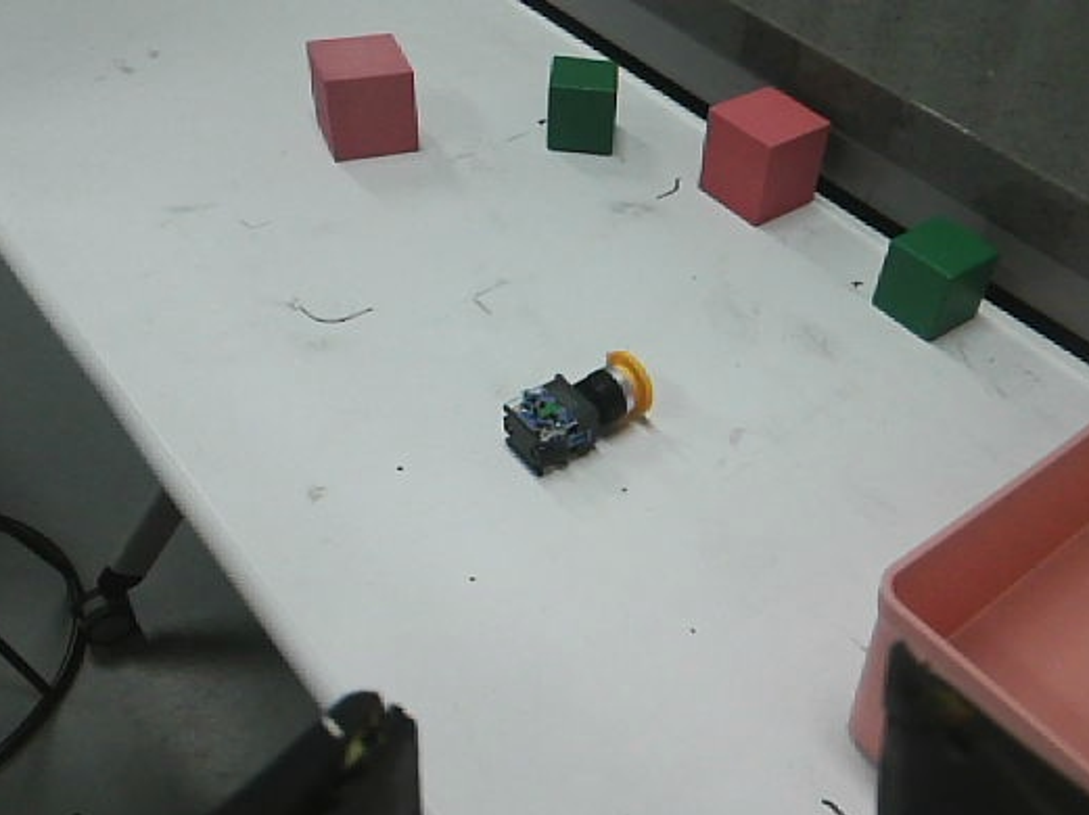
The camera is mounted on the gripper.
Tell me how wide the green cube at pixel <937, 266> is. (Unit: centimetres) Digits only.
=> 6.4
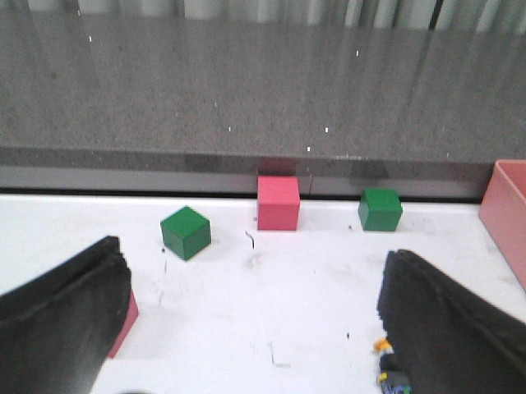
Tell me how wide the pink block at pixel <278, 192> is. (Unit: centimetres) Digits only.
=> 5.8
